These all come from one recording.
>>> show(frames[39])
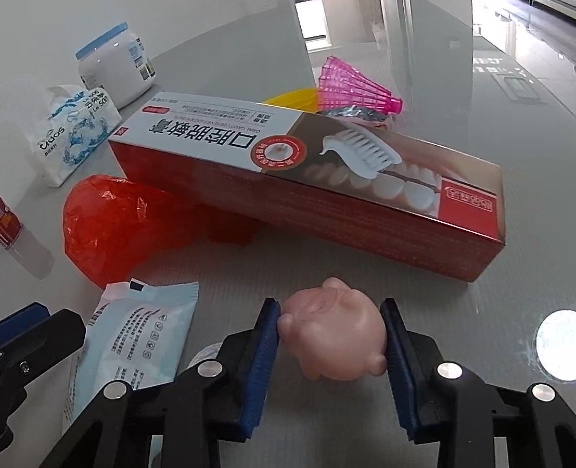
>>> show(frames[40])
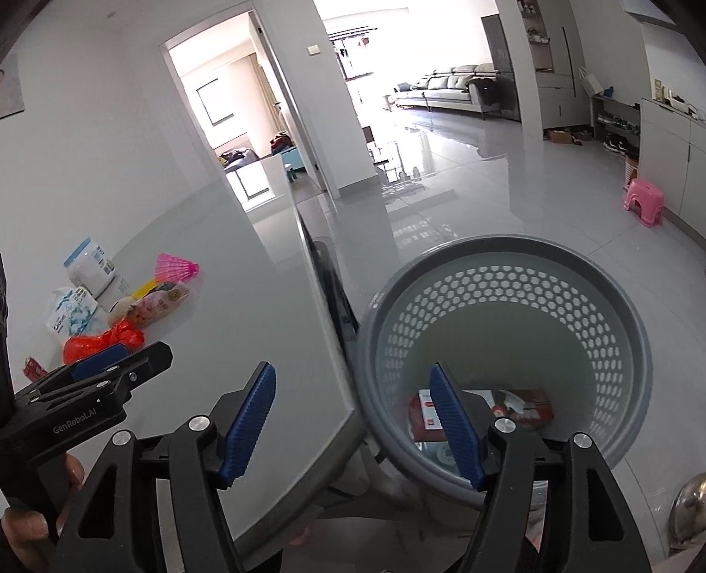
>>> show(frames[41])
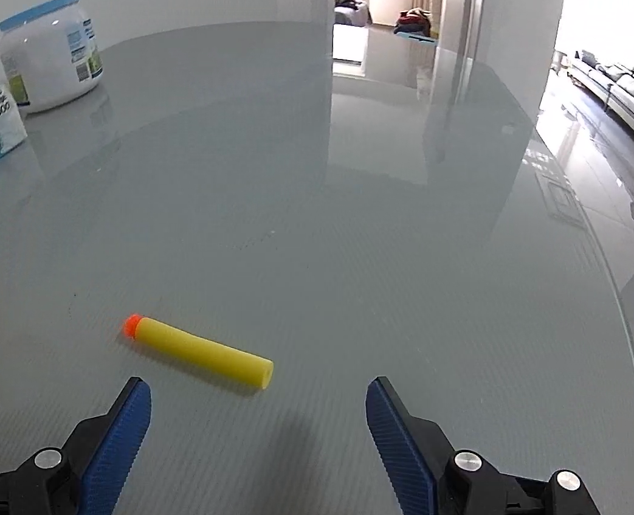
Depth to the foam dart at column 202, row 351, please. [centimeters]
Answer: 14.4
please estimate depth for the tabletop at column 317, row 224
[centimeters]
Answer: 22.5
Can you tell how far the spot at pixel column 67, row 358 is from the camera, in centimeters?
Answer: 14.5
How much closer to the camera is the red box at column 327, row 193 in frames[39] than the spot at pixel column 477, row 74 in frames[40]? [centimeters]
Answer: 325.7
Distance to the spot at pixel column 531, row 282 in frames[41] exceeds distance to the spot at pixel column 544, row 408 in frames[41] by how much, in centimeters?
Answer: 5.9
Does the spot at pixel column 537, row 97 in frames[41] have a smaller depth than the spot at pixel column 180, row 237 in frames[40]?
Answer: Nope.
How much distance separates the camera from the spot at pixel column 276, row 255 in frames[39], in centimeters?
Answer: 18.2
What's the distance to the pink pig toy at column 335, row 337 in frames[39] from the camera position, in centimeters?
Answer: 9.3
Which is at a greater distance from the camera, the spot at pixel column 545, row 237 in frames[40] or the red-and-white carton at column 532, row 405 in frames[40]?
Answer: spot at pixel column 545, row 237 in frames[40]
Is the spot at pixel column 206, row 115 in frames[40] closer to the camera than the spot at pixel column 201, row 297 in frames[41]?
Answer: Nope.
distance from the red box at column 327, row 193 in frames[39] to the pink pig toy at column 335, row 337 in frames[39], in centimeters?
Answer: 5.7
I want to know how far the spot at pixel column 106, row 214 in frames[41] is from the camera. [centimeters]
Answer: 22.3
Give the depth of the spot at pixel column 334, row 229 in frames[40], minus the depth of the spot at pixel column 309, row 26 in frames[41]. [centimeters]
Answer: 124.9
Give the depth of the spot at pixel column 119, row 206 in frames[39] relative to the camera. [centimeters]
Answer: 16.1
